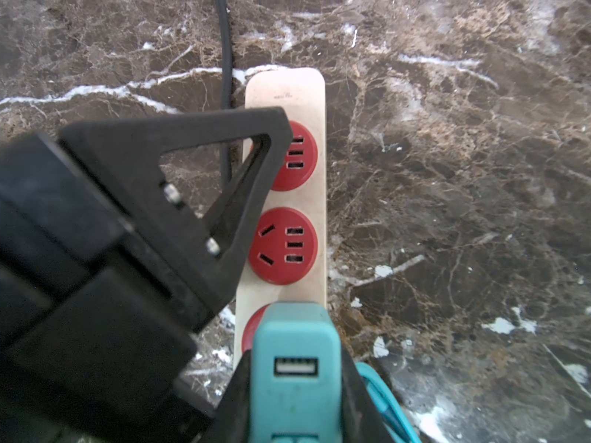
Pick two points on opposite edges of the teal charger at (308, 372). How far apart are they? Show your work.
Physical size ≈ 2.5 cm
Edge pixels: (251, 372), (341, 372)
Size in pixels = 341 − 251 = 90 px
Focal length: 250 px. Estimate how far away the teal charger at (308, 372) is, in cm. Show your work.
Depth = focal length × physical size / size in pixels = 250 × 2.5 / 90 = 6.9 cm
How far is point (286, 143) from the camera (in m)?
0.117
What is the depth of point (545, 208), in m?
0.134
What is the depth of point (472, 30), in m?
0.156
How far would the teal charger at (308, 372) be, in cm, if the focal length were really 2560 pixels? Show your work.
Depth = focal length × physical size / size in pixels = 2560 × 2.5 / 90 = 71.1 cm
